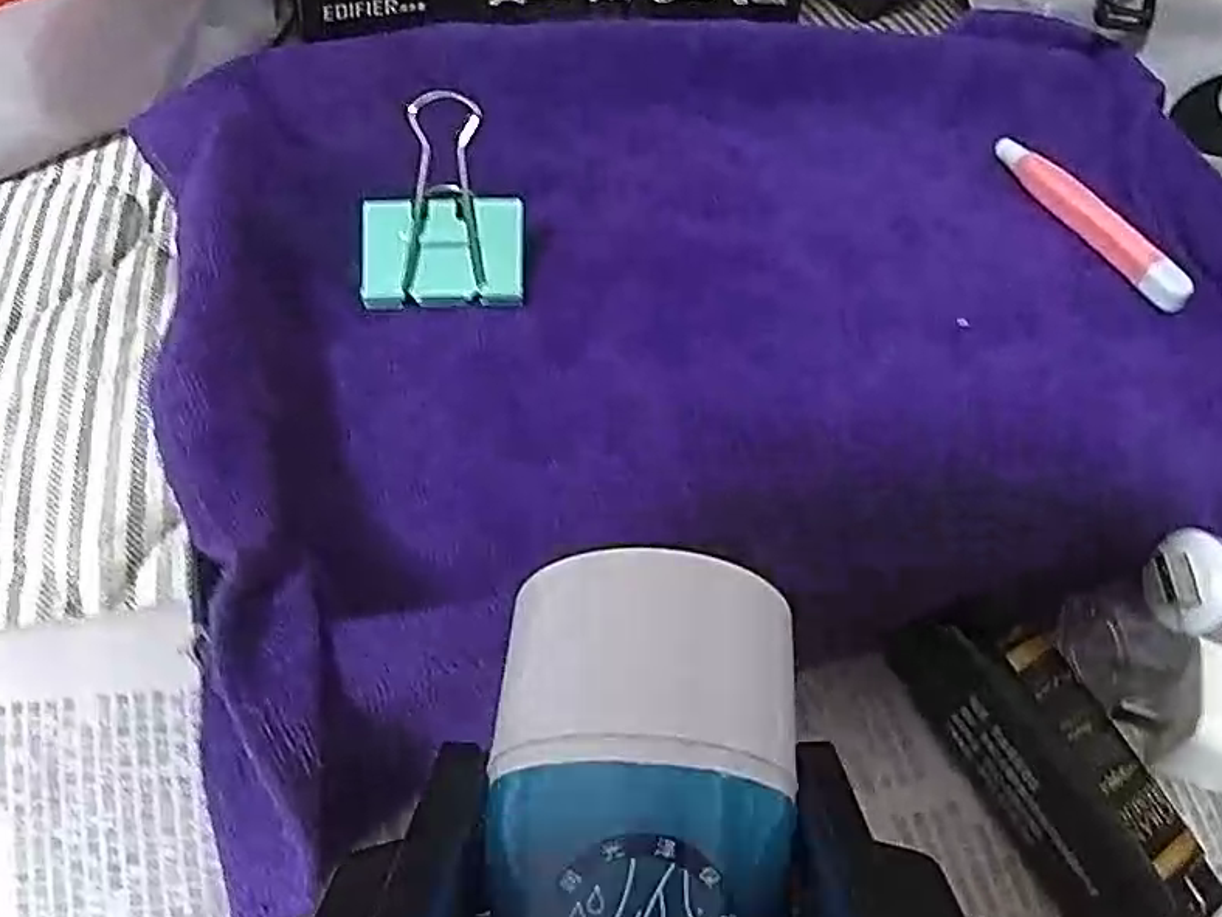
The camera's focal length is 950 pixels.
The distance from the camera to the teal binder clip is 9.2 inches.
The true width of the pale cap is 1.3 inches.
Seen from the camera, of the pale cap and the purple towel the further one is the purple towel.
